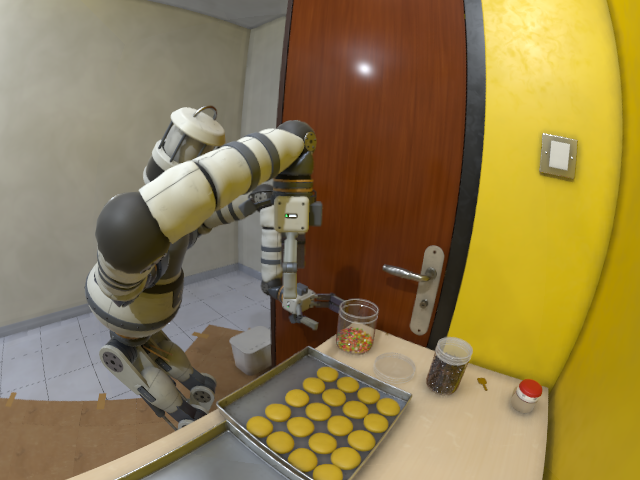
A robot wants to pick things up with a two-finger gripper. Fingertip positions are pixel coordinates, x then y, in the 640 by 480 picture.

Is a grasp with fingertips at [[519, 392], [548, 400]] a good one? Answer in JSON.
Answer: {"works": false, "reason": "finger_hits_object"}

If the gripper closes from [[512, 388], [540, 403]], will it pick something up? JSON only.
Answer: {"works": true}

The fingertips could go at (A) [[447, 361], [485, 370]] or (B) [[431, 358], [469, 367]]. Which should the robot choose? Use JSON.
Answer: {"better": "B", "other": "slips"}

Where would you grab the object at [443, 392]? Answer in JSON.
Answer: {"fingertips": [[430, 359], [469, 368]]}

